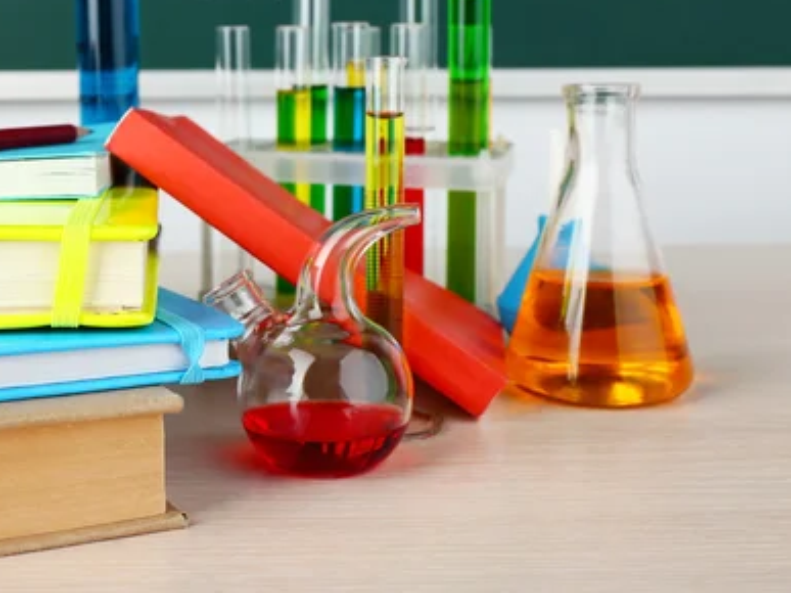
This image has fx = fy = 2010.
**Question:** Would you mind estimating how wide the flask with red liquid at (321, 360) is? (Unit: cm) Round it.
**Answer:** 6cm

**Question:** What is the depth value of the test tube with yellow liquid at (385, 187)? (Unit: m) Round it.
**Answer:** 0.76m

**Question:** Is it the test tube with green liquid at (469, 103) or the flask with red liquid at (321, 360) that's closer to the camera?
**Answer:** the flask with red liquid

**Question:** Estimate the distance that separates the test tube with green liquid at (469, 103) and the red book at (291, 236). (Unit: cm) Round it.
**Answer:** 21cm

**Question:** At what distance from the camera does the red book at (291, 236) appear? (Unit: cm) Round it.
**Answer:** 73cm

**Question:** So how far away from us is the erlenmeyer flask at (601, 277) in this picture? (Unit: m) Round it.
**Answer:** 0.78m

